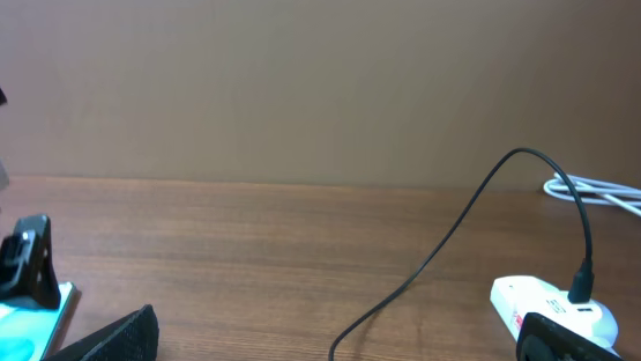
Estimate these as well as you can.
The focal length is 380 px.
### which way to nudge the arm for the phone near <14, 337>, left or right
left

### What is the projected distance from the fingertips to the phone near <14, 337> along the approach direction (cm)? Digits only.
16.7

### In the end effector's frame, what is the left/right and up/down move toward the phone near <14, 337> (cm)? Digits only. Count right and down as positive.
[-28.2, 17.7]

